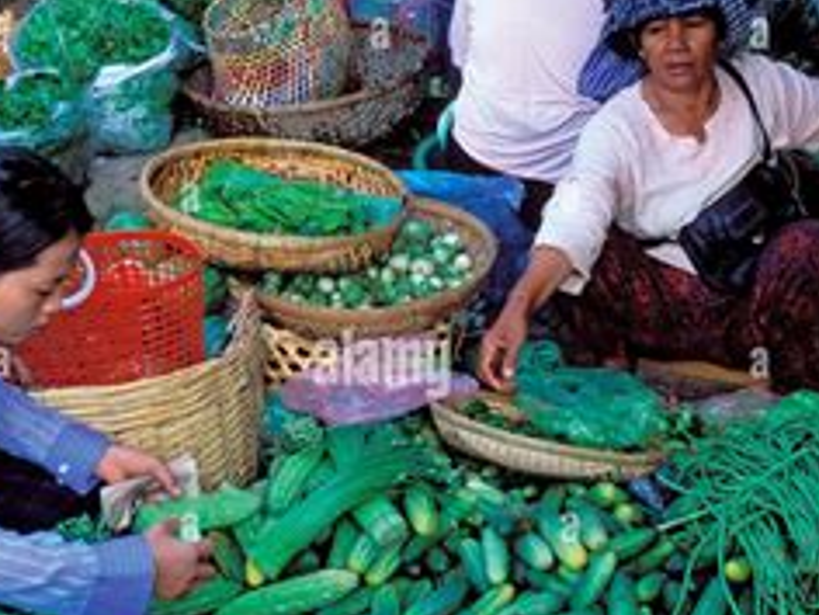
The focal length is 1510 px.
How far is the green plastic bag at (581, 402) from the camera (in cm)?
398.8
